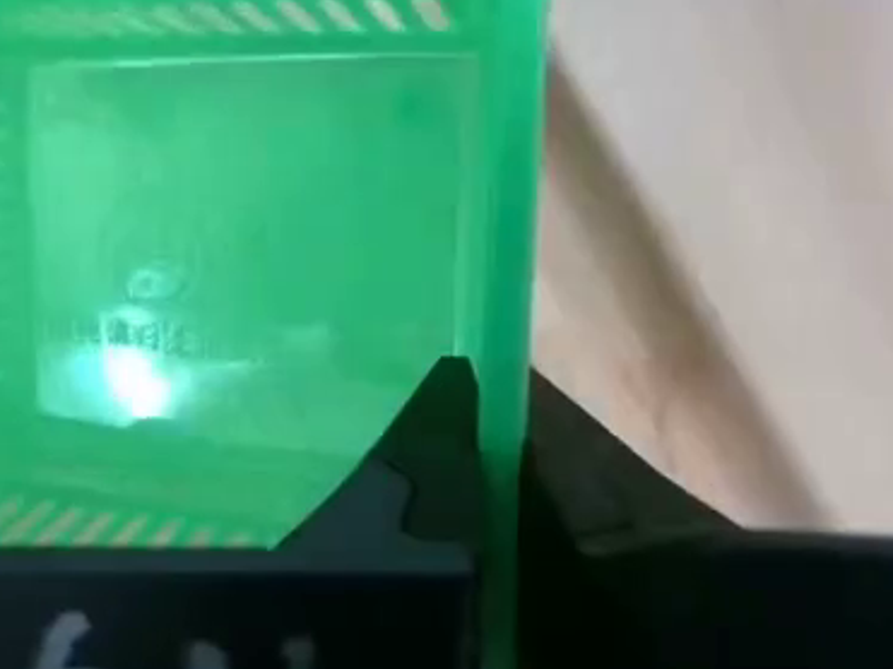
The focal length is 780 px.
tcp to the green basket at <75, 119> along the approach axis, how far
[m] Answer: That'd be 0.097 m.
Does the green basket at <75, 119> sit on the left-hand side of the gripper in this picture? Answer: Yes.
